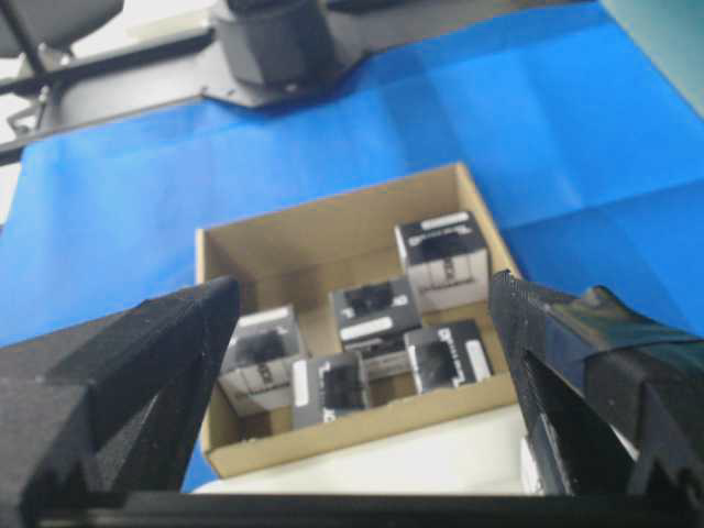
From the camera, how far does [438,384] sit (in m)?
0.440

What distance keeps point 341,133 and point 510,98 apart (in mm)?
177

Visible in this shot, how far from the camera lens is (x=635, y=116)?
2.212 ft

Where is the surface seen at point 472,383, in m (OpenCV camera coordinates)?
(0.076, 0.066, 0.435)

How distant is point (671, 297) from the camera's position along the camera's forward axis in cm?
52.1

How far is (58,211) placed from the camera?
732mm

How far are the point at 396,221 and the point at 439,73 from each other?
0.274m

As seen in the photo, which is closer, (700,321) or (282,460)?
(282,460)

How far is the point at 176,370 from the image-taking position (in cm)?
12.8

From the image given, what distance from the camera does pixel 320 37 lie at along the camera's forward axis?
79.5 centimetres

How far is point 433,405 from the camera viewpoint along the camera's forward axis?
1.408 ft

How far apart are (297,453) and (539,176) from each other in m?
0.347

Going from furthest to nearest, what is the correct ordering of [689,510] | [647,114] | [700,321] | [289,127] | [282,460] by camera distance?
[289,127] > [647,114] > [700,321] > [282,460] > [689,510]

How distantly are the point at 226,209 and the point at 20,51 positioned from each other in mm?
461

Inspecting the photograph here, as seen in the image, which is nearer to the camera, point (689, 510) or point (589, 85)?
point (689, 510)

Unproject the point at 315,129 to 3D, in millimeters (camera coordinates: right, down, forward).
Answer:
(-34, -153, 754)

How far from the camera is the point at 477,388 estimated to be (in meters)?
0.426

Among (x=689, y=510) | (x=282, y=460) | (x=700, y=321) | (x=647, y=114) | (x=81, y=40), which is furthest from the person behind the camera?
(x=81, y=40)

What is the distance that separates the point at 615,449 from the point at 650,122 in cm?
61.8

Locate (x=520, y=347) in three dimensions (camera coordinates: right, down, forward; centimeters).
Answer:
(3.5, 1.5, 14.3)

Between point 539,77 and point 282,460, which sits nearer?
point 282,460

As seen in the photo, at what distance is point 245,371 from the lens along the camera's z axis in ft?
1.576

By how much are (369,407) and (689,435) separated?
1.219 ft
